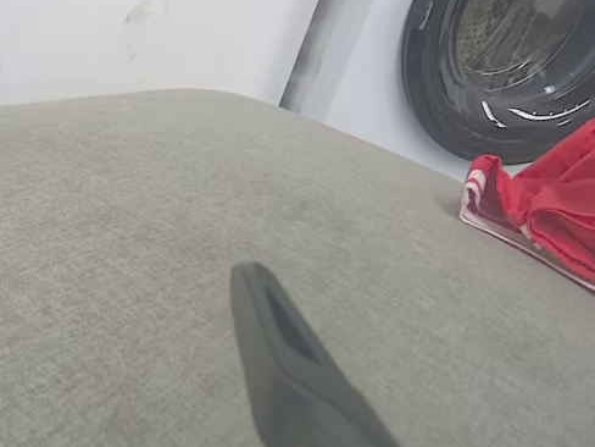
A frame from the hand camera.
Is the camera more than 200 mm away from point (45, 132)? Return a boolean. True
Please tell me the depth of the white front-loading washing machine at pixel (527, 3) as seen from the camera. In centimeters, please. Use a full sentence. The white front-loading washing machine at pixel (527, 3) appears at a camera distance of 116.8 cm.
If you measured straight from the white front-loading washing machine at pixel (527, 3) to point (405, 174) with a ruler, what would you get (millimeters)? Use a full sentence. The distance separating the white front-loading washing machine at pixel (527, 3) and point (405, 174) is roughly 807 mm.
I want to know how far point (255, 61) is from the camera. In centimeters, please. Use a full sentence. Looking through the camera, point (255, 61) is about 104.7 cm away.
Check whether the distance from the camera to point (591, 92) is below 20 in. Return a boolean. False
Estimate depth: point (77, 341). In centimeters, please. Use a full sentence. Point (77, 341) appears at a camera distance of 17.5 cm.
